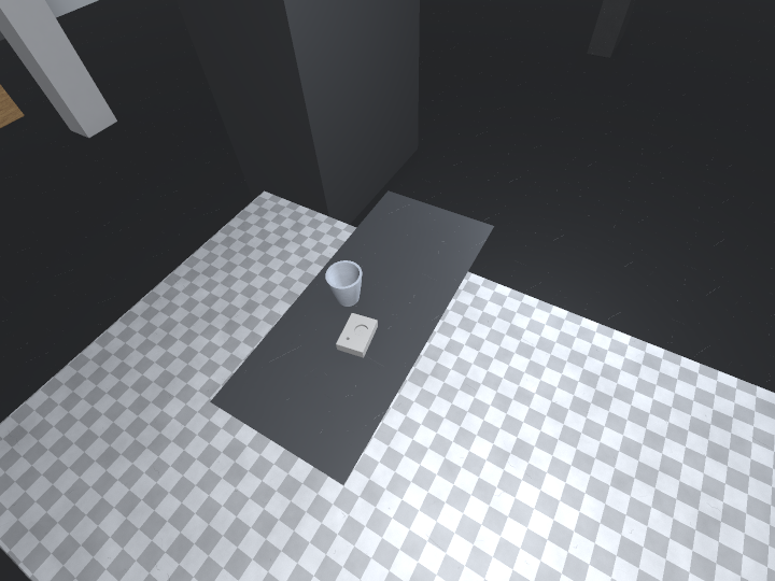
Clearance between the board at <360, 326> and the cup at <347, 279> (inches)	1.0 in
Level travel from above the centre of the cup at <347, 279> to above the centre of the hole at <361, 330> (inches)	3.7 in
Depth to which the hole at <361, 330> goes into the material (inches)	0.2 in
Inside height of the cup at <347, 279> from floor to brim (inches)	2.7 in
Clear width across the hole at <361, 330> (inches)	1.0 in
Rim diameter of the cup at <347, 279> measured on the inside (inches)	2.3 in
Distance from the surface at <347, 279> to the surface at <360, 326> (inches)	4.1 in
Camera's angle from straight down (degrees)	37 degrees
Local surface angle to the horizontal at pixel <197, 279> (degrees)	0 degrees
